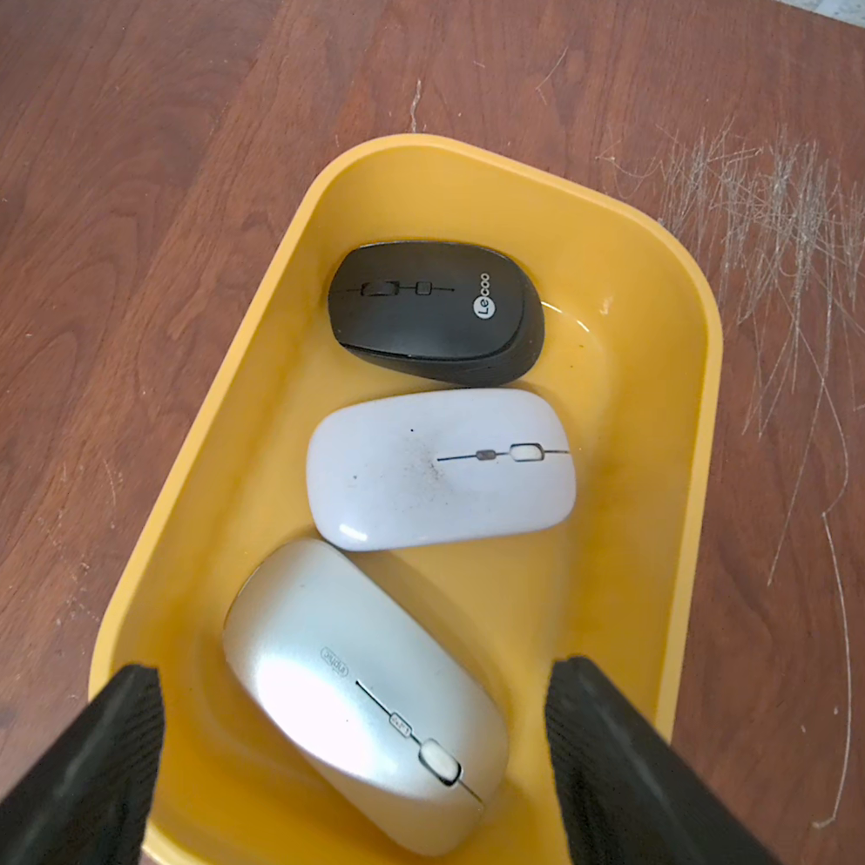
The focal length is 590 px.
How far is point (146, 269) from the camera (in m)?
0.28
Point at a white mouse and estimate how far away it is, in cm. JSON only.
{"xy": [332, 658], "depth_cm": 20.5}
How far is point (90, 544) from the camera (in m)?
0.24
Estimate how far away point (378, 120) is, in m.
0.33
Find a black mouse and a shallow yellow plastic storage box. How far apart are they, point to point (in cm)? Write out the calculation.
Black mouse: pixel (436, 313), depth ≈ 25.0 cm
Shallow yellow plastic storage box: pixel (588, 584), depth ≈ 23.5 cm
Offset in the image plane ≈ 11.9 cm
Depth offset = 25.0 - 23.5 = 1.5 cm
Total distance = sqrt(offset in the image plane^2 + depth offset^2) = sqrt(11.9^2 + 1.5^2) = 12.0 cm
